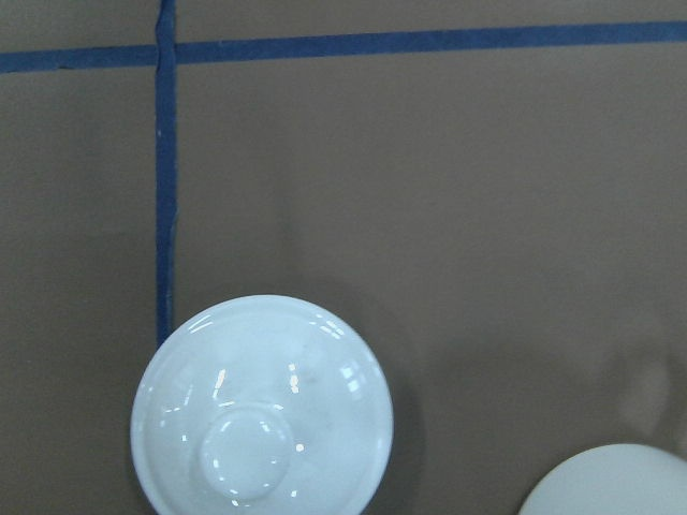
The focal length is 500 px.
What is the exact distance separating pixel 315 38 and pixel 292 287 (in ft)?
0.376

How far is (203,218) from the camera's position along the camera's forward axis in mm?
225

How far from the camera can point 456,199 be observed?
0.224 meters

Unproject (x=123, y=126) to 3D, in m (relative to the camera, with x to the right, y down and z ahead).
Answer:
(-0.100, -0.061, 0.228)

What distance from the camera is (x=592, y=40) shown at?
0.228 m

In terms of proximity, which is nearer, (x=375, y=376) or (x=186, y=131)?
(x=375, y=376)

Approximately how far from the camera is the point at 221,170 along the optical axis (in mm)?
226

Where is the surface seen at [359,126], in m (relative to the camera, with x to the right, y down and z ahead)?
(0.007, -0.061, 0.227)

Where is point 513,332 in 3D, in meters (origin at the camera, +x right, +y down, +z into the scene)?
(0.075, 0.032, 0.221)

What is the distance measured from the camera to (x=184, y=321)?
22.2 cm

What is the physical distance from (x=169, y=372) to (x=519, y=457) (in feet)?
0.500

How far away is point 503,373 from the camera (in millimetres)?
220

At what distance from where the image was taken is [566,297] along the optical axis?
0.222 metres

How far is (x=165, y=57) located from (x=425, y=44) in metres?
0.119

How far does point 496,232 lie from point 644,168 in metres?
0.073

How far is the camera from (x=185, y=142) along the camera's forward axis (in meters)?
0.227

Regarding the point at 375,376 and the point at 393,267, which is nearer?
the point at 375,376

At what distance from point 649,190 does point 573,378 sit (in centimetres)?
9.1

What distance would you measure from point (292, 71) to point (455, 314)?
133 mm

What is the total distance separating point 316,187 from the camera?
22.5 centimetres

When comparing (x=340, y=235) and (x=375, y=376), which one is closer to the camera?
(x=375, y=376)
